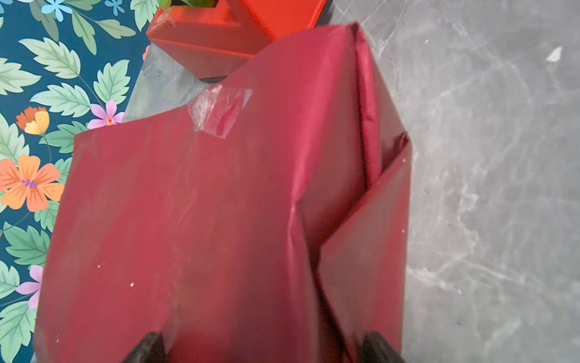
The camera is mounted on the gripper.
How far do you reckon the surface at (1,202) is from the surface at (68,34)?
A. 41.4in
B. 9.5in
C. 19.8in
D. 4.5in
B. 9.5in

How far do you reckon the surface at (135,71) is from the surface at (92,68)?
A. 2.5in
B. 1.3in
A. 2.5in

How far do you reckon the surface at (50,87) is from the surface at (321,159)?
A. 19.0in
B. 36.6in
A. 19.0in

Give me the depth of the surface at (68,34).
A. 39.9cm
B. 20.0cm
A. 39.9cm

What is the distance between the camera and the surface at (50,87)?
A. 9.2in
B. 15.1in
B. 15.1in

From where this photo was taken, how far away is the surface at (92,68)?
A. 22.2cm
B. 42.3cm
B. 42.3cm

